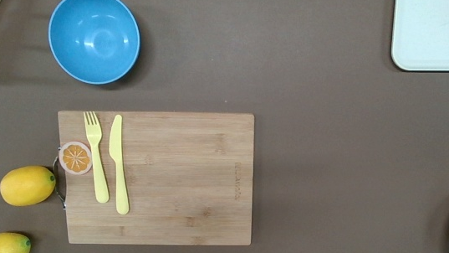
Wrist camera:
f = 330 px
Q: True or false: the orange @ (73, 155) is not larger than the blue bowl @ (94, 36) in real life?
A: true
Q: Compared with the blue bowl @ (94, 36), is the orange @ (73, 155) the object that calls for a narrower grip from the robot hand?
A: yes
